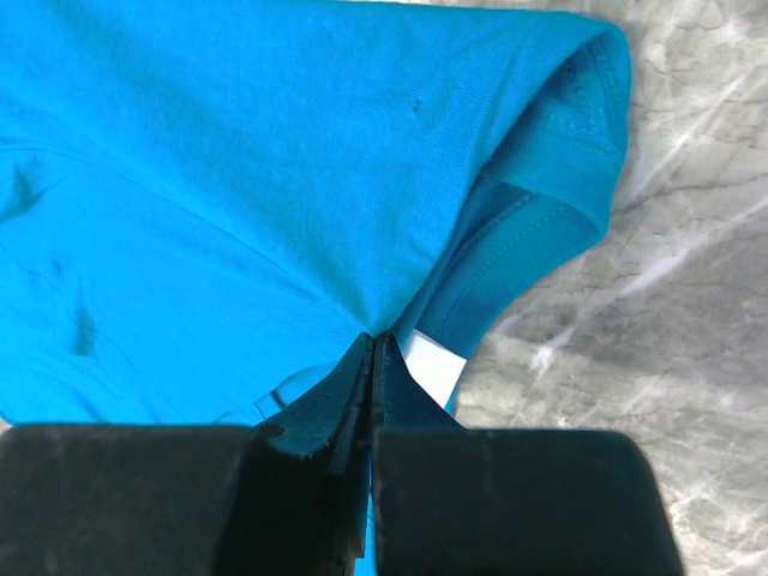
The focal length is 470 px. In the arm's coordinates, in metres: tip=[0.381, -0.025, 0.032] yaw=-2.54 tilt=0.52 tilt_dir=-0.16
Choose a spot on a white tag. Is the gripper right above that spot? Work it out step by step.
White tag: at (433, 365)
Where the gripper would land: (397, 317)
Offset right in the picture ~ 0.016 m
Offset up in the picture ~ -0.012 m
Picture right, in the arm's axes = (cos(yaw), sin(yaw)) = (cos(-2.54), sin(-2.54)) = (-0.824, -0.566)
Picture up, in the arm's axes = (-sin(yaw), cos(yaw)) = (0.566, -0.824)
Move = offset right * picture right + offset up * picture up = 0.016 * (-0.824, -0.566) + (-0.012) * (0.566, -0.824) = (-0.020, 0.001) m
Target = tip + move = (0.381, -0.025) + (-0.020, 0.001) = (0.361, -0.024) m
Distance to move = sqrt((-0.020)**2 + 0.001**2) = 0.02002 m
Lined up (within 0.02 m)? 0.02002 >= 0.02, so no
